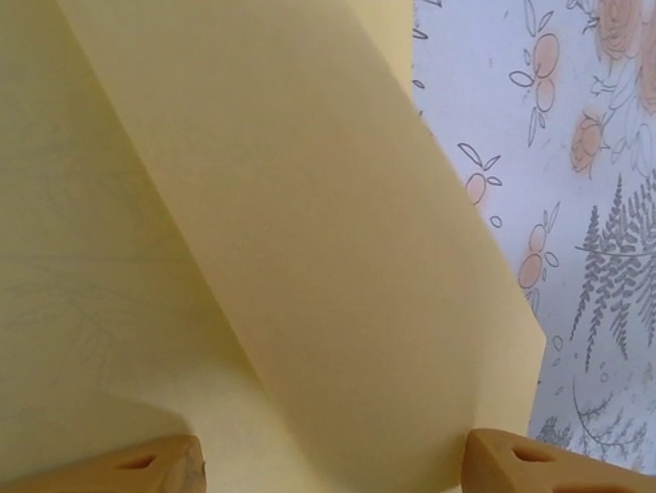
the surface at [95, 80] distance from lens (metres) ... 0.070
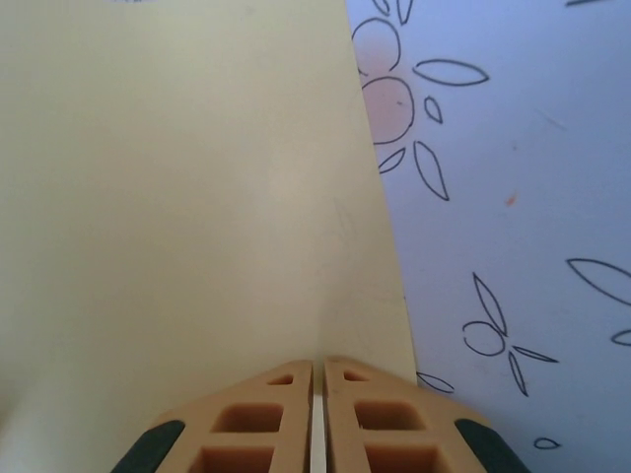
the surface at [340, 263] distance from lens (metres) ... 0.081
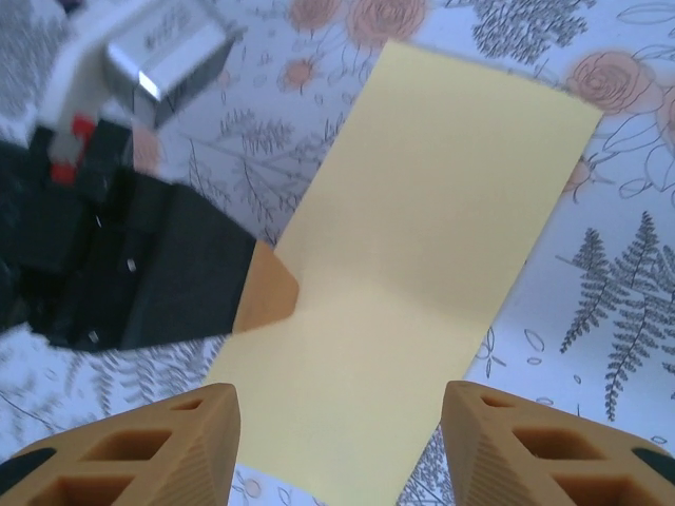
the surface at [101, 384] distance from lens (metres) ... 0.246
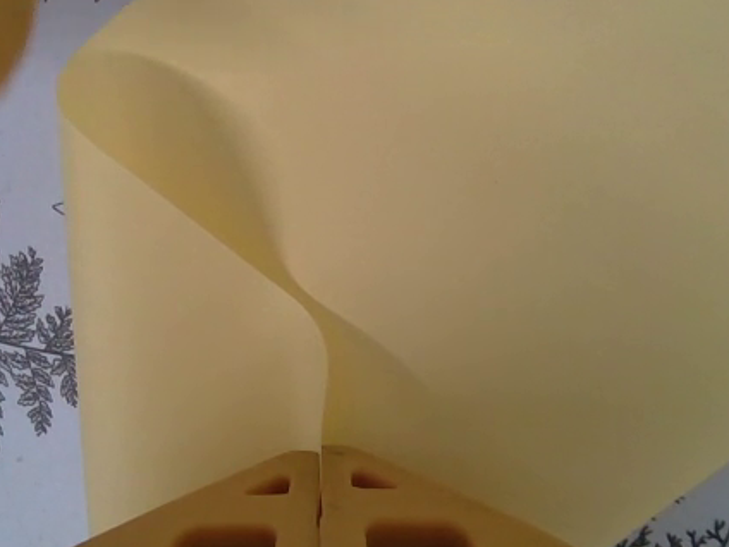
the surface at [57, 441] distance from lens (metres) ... 0.109
